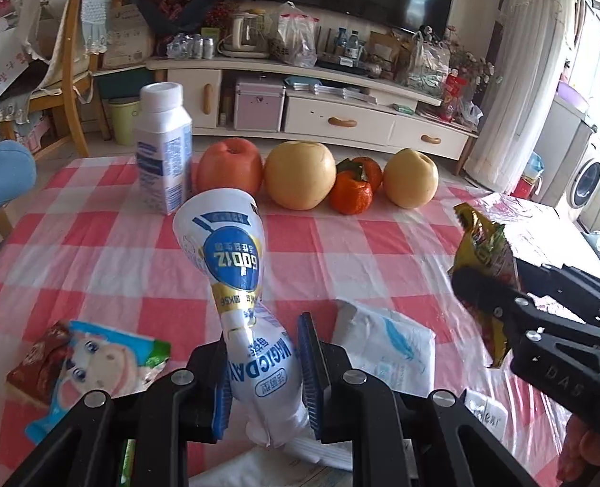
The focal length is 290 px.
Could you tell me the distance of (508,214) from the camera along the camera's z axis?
1.533 ft

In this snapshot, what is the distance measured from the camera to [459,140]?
148.8 cm

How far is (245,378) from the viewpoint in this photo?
0.264 ft

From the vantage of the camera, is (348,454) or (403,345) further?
(403,345)

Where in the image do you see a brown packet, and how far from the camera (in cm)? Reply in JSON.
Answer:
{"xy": [40, 361], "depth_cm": 12.5}

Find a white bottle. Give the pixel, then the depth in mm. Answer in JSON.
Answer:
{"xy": [164, 157], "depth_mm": 247}

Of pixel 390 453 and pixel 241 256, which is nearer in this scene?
pixel 390 453

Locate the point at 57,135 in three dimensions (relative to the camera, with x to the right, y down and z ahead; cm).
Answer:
(-146.1, -68.4, 124.2)

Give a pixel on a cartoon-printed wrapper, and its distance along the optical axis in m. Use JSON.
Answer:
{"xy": [99, 361], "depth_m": 0.139}

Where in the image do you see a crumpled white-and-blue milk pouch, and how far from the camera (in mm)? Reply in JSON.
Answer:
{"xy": [391, 347], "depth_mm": 202}

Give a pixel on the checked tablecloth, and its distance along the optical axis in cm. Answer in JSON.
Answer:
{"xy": [119, 266], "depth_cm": 23.2}

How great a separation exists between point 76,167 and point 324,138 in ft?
3.96

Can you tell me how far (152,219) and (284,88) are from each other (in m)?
1.11

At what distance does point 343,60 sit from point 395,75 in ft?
1.12

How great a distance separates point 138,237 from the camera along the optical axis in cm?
26.3

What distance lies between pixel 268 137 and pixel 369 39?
81.5 centimetres

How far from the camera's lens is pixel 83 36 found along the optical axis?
0.68 meters

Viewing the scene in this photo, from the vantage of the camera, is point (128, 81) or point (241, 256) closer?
point (241, 256)

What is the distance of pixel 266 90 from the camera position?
1.15 meters

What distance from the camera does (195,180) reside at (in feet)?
1.06

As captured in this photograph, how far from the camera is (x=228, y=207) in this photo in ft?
0.32

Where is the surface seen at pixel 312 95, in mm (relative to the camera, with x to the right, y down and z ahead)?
(70, -684, 1237)
